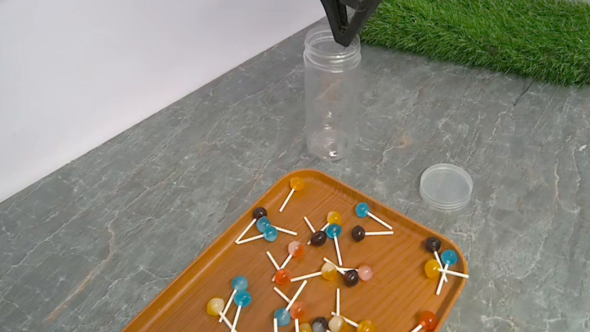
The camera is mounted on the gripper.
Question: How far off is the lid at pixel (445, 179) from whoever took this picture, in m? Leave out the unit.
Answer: 0.418

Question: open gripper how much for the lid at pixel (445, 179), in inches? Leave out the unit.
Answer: 2.2

